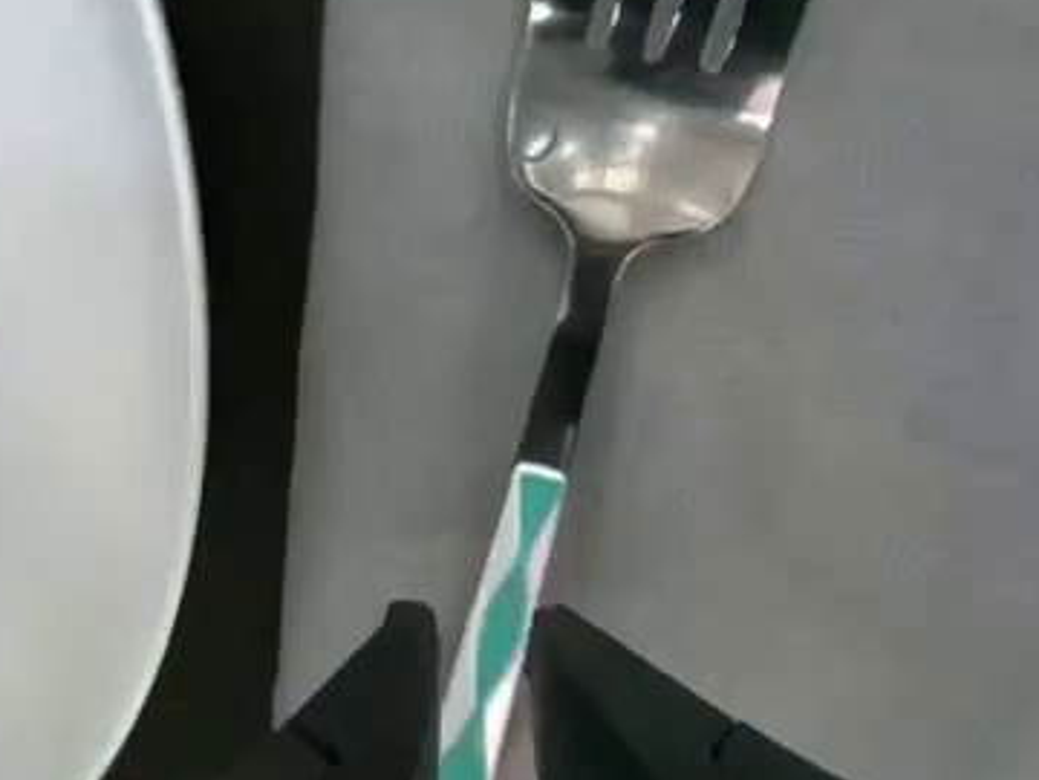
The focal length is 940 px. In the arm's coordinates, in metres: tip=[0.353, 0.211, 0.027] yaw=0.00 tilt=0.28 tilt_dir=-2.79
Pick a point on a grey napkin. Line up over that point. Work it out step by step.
Grey napkin: at (953, 515)
Where the gripper would land: (529, 575)
Error right in the image ≈ 0.051 m
Error up in the image ≈ 0.012 m
Image right, in the arm's axes = (cos(yaw), sin(yaw)) = (cos(0.00), sin(0.00)) = (1.000, 0.000)
Image up, in the arm's axes = (-sin(yaw), cos(yaw)) = (0.000, 1.000)
Move = error right · image right + error up · image up = 0.051 · (1.000, 0.000) + 0.012 · (0.000, 1.000) = (0.051, 0.012) m
New position = tip + move = (0.353, 0.211) + (0.051, 0.012) = (0.404, 0.223) m
Length of the move = √(0.051² + 0.012²) = 0.052 m
Lined up to begin with (within 0.02 m)? 0.052 ≥ 0.02, so no
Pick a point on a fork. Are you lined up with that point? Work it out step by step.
Fork: at (645, 91)
Where the gripper would land: (529, 575)
Error right in the image ≈ 0.008 m
Error up in the image ≈ 0.059 m
Image right, in the arm's axes = (cos(yaw), sin(yaw)) = (cos(0.00), sin(0.00)) = (1.000, 0.000)
Image up, in the arm's axes = (-sin(yaw), cos(yaw)) = (0.000, 1.000)
Move = error right · image right + error up · image up = 0.008 · (1.000, 0.000) + 0.059 · (0.000, 1.000) = (0.008, 0.059) m
New position = tip + move = (0.353, 0.211) + (0.008, 0.059) = (0.361, 0.270) m
Length of the move = √(0.008² + 0.059²) = 0.060 m
Lined up (within 0.02 m)? 0.060 ≥ 0.02, so no
